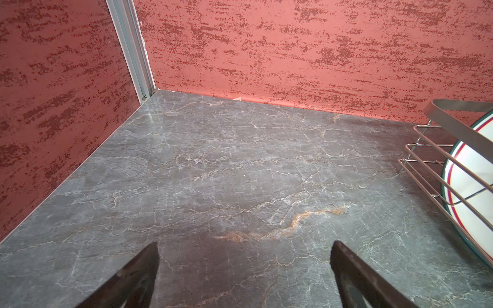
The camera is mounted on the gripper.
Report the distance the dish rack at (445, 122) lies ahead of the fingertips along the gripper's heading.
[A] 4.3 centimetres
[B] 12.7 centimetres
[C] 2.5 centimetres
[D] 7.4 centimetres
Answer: B
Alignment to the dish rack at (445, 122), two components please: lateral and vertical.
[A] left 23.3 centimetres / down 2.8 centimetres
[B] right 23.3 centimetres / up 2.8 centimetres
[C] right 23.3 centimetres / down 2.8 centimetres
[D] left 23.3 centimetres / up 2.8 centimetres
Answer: B
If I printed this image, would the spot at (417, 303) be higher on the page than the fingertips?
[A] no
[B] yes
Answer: A
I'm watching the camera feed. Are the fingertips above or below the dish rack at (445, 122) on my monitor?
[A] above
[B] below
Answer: B
